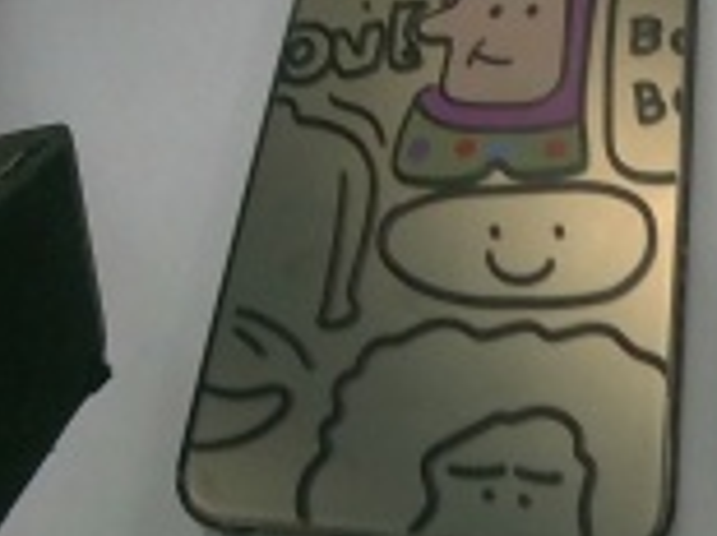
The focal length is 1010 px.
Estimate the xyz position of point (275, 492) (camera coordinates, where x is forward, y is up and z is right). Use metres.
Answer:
(0.158, -0.033, -0.012)

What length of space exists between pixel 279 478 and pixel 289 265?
1.40 inches

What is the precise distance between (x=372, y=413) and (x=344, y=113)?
2.20 inches

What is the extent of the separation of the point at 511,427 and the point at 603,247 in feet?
0.10

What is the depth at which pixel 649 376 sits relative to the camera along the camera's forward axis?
14.6 cm

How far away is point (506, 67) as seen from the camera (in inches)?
6.86

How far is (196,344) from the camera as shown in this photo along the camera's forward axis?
18.8 cm

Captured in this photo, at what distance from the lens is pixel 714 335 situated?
156mm

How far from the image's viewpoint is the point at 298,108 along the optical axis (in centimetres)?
18.7

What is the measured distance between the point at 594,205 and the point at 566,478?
0.04 meters

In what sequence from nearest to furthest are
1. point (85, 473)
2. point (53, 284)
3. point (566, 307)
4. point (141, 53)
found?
point (53, 284), point (566, 307), point (85, 473), point (141, 53)

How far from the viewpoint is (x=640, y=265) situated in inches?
5.99

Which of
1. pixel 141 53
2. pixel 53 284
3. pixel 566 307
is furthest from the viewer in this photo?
pixel 141 53

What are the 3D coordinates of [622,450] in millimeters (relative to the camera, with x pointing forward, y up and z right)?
(143, -26, 38)

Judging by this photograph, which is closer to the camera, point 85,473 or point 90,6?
point 85,473

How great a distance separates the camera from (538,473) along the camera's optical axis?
0.15 m

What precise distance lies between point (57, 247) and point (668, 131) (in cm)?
11.1

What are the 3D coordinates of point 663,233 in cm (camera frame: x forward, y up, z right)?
(15.3, 0.5, 4.8)

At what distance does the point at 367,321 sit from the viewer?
16.5 cm

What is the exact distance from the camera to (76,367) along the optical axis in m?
0.08

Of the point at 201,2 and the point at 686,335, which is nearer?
the point at 686,335

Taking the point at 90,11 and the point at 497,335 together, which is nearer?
the point at 497,335

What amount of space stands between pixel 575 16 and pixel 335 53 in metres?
0.05
